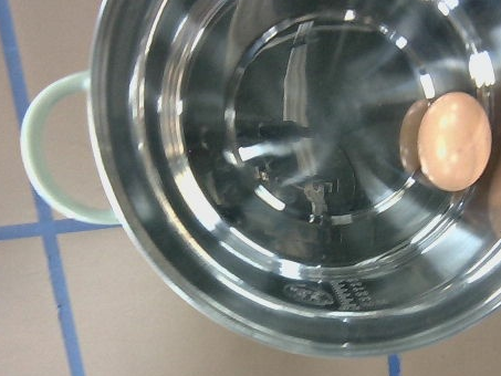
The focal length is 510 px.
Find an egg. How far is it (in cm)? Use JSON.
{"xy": [453, 131], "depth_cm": 29.1}
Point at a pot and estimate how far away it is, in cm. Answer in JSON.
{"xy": [252, 89], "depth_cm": 31.0}
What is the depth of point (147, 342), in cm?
37.5
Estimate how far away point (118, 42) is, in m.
0.220
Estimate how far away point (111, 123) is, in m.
0.226
